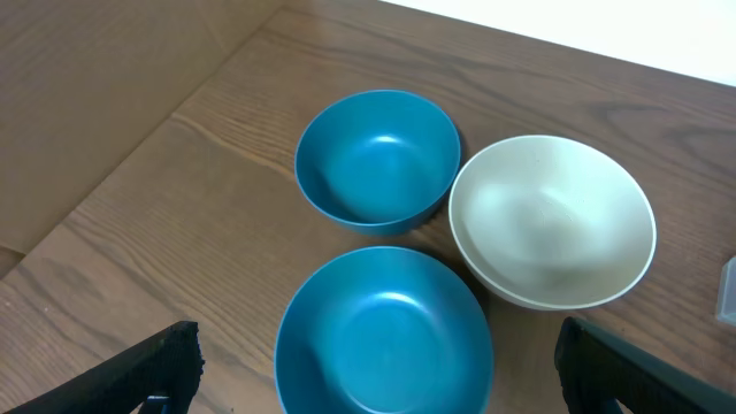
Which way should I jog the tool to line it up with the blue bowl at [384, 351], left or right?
Right.
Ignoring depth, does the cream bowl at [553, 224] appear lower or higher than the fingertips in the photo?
Higher.
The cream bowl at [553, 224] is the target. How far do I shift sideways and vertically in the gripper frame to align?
18.8 cm right and 11.1 cm down.
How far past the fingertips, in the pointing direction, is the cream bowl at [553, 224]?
Roughly 26.6 cm.
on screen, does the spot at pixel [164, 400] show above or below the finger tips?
Below.
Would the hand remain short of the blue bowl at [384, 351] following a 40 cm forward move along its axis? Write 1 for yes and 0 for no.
0
